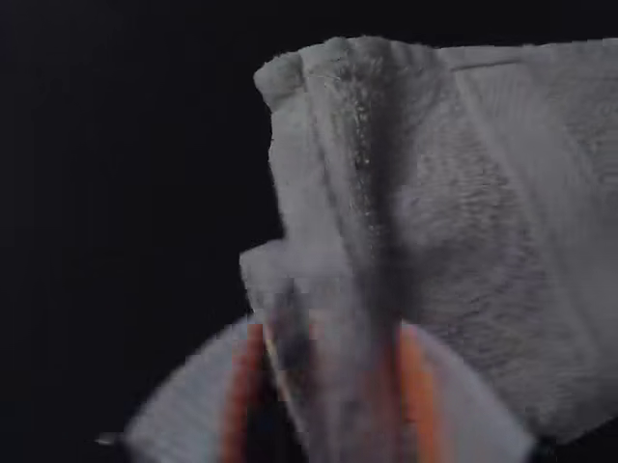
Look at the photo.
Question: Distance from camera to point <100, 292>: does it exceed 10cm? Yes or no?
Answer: Yes

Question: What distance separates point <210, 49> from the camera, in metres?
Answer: 0.153m

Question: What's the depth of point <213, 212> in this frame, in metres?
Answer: 0.138m

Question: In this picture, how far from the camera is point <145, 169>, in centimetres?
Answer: 14.1cm

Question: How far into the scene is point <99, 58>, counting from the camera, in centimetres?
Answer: 15.2cm

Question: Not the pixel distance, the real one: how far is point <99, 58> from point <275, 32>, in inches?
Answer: 2.4in

